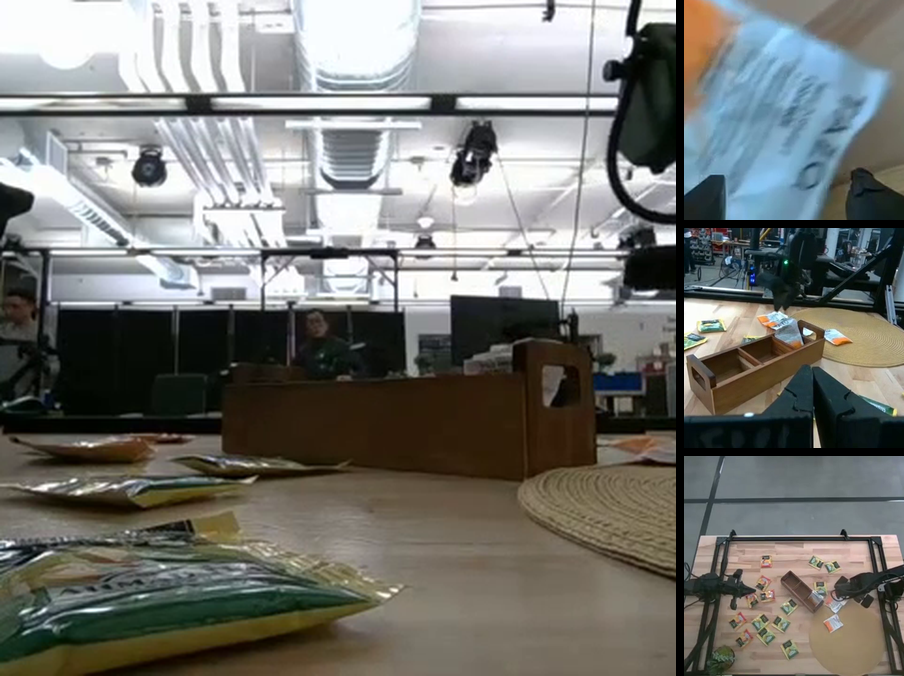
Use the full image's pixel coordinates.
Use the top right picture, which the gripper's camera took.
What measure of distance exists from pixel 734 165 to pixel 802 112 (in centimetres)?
2.9

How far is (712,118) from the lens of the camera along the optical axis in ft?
0.43

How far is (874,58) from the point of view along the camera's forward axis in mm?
138

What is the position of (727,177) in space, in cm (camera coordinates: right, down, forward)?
(-2.3, 2.3, 13.3)

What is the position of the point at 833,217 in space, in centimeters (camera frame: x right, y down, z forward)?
(1.4, 3.9, 14.6)

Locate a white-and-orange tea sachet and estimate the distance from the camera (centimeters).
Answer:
[757, 169], 13.2 centimeters

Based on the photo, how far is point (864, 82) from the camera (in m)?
0.13

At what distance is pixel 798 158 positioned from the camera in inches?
5.15

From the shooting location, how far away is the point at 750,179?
0.13 m

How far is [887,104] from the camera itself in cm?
14.1

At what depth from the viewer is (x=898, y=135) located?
14.2cm

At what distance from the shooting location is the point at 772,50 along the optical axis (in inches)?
5.12

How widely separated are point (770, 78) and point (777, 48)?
0.01 meters
